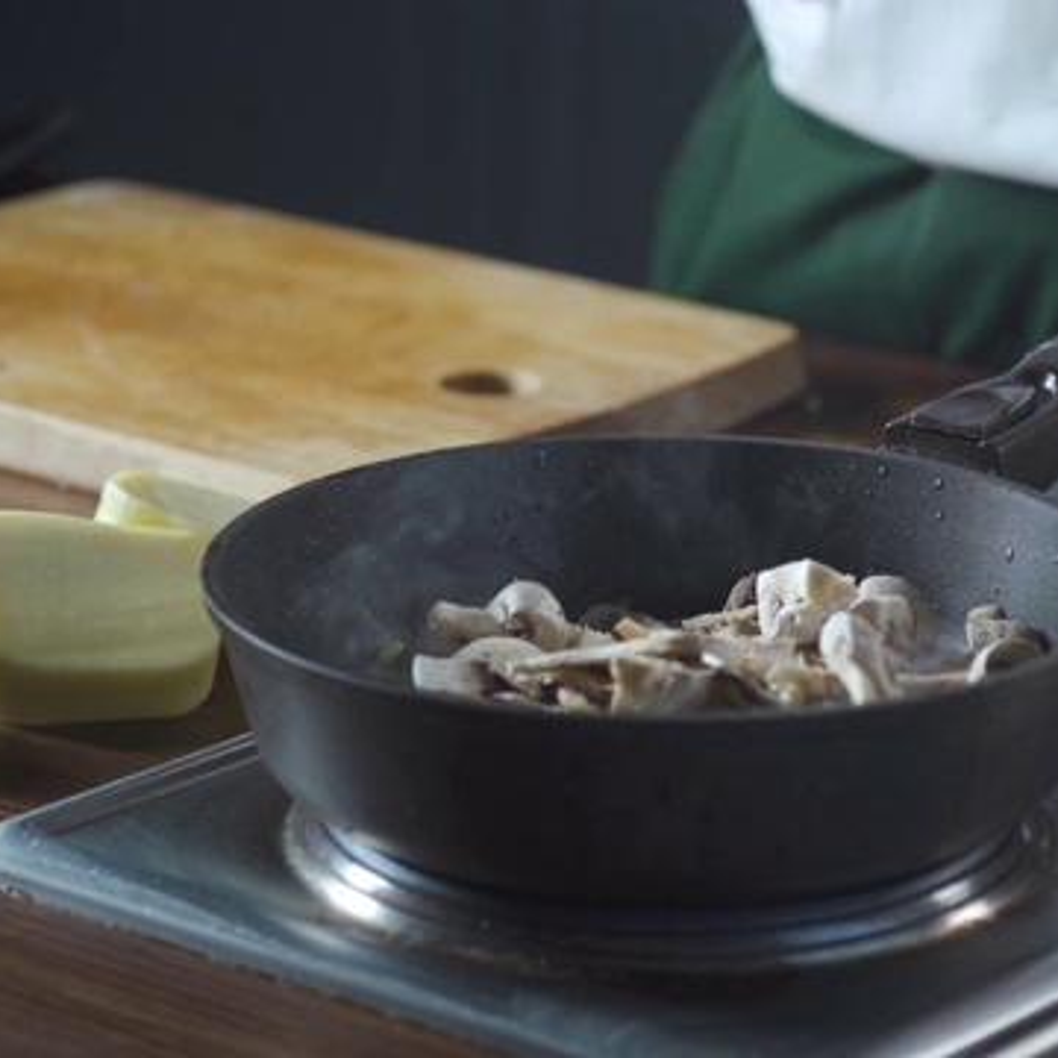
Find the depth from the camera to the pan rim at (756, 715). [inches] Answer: ~44.1 in
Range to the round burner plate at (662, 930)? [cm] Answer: ~117.4 cm
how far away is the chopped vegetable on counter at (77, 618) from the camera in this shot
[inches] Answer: ~53.4 in
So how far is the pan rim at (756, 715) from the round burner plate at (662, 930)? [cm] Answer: ~8.3 cm
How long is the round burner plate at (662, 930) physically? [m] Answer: ~0.194 m
